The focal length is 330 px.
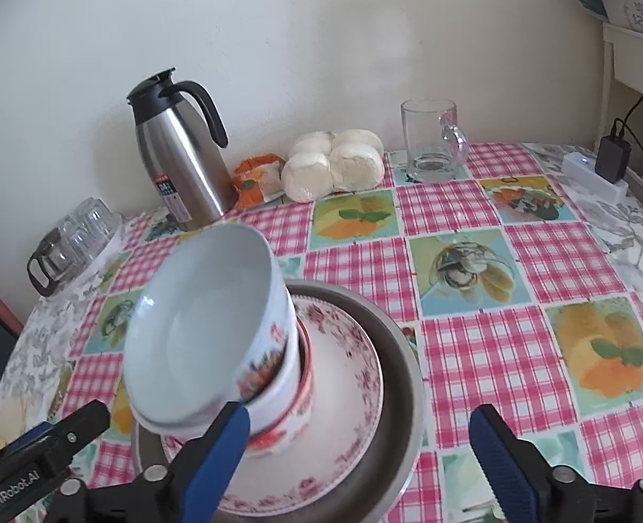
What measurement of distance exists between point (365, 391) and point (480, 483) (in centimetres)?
11.5

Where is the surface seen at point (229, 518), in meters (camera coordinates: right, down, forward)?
(-0.072, 0.176, 0.173)

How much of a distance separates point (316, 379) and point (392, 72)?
0.537 meters

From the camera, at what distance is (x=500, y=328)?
0.887ft

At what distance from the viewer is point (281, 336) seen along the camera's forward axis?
151mm

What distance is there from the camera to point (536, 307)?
27.4cm

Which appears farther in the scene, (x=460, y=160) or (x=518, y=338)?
(x=460, y=160)

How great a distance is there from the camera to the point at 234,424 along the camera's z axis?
0.096 m

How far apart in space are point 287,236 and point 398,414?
1.024 feet

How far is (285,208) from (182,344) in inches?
13.90

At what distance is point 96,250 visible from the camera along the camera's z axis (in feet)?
2.040

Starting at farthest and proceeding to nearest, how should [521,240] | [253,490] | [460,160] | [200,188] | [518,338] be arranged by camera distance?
[200,188] > [460,160] > [521,240] > [518,338] > [253,490]

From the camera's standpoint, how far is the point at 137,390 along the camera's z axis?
0.511ft

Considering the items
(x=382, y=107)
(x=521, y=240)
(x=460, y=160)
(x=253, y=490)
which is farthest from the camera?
(x=382, y=107)

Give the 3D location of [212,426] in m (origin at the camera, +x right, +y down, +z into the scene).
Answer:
(-0.036, 0.050, 0.091)

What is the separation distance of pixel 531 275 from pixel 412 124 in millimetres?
263

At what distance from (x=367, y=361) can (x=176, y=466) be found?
0.178 metres

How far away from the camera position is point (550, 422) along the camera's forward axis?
0.630ft

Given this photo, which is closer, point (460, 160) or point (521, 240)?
point (521, 240)

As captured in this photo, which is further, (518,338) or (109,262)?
(109,262)

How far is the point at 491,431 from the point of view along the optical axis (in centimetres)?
7.5

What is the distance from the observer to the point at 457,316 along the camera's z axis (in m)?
0.294

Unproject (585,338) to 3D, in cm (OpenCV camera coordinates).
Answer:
(24.9, 6.3, 23.2)
